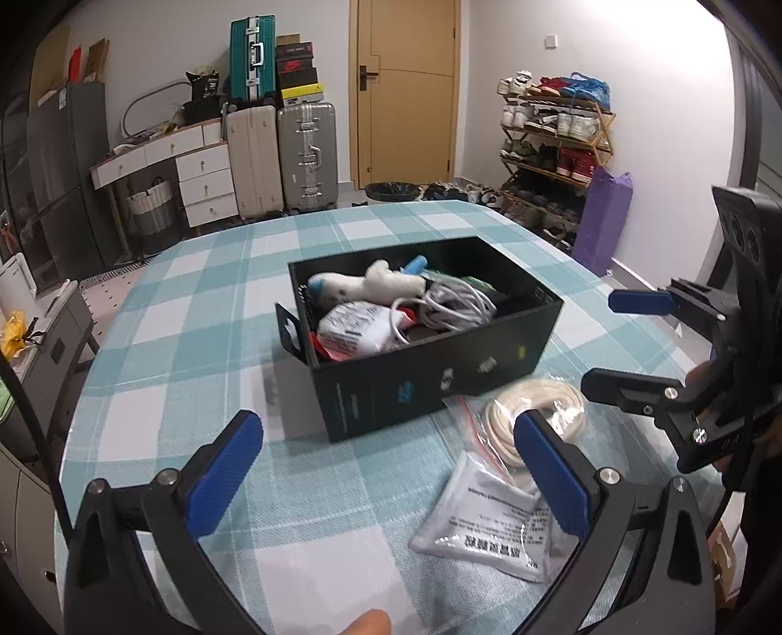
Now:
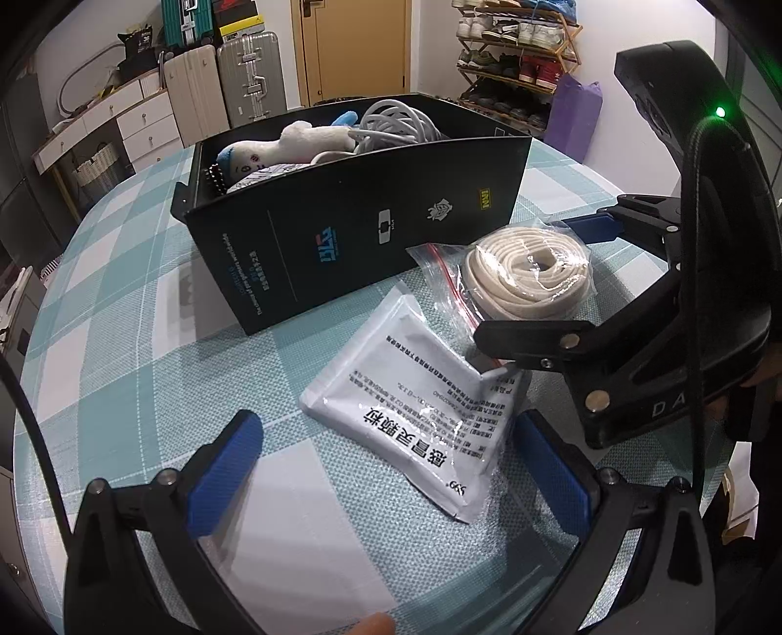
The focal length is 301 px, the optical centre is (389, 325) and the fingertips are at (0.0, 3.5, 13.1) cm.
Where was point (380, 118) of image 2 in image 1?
[449, 292]
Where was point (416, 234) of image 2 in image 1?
[465, 381]
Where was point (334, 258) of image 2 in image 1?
[408, 400]
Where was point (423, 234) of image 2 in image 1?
[471, 381]
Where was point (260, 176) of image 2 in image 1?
[349, 316]
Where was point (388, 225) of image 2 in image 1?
[449, 378]
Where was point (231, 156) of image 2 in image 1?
[322, 287]
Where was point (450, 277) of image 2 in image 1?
[474, 423]
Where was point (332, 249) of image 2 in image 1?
[408, 394]
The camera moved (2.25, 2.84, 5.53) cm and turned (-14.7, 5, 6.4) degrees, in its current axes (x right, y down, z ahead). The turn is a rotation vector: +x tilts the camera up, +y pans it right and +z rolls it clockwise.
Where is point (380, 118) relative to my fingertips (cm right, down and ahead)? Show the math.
Match in image 1: (449, 292)
Lens distortion: too large to triangulate
Estimated depth ~ 12.2 cm
Right of the camera ~ -0.5 cm
Down from the camera ~ -10.1 cm
From the fingertips = (right, down, depth) - fingertips = (-0.5, -10.1, 12.2) - (0.0, 3.5, 13.1) = (-0.5, -13.6, -0.9) cm
Between the fingers? no
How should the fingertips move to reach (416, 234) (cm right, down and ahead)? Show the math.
Match in image 1: (465, 381)
Lens distortion: too large to triangulate
Estimated depth ~ 14.8 cm
Right of the camera = (x - centre x) * depth / focal length = (416 - 389) * 14.8 / 301 = 1.3 cm
Down from the camera = (y - centre y) * depth / focal length = (234 - 325) * 14.8 / 301 = -4.5 cm
From the fingertips = (right, down, depth) - fingertips = (1.3, -4.5, 14.8) - (0.0, 3.5, 13.1) = (1.3, -8.0, 1.7) cm
Between the fingers? no
